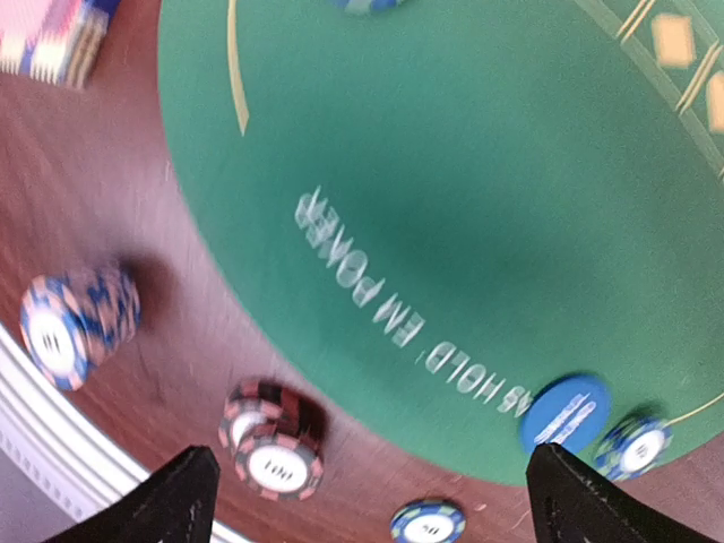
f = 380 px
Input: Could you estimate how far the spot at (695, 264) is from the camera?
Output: 14.7 centimetres
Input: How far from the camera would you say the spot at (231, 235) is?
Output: 15.0 centimetres
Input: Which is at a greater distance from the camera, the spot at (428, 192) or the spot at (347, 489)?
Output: the spot at (347, 489)
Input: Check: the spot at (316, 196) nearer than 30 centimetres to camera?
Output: yes
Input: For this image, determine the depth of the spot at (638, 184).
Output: 14.0 centimetres
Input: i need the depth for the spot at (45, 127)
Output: 14.2 centimetres
